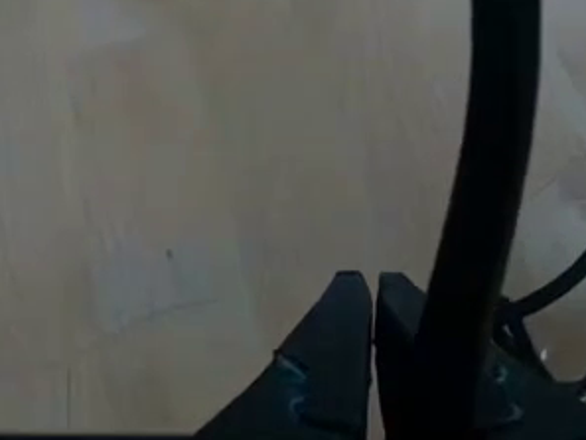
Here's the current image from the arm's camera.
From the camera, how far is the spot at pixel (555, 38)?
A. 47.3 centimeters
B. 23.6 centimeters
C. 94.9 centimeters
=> B.
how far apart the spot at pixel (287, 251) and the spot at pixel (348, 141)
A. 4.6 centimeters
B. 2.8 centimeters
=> A.
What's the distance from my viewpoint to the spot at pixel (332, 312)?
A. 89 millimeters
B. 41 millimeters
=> A.
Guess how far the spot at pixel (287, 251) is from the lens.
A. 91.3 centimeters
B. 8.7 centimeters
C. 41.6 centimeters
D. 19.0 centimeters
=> D.
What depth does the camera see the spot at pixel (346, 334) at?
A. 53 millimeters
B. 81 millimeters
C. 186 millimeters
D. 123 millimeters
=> B.
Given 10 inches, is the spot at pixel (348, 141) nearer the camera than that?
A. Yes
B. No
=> A.
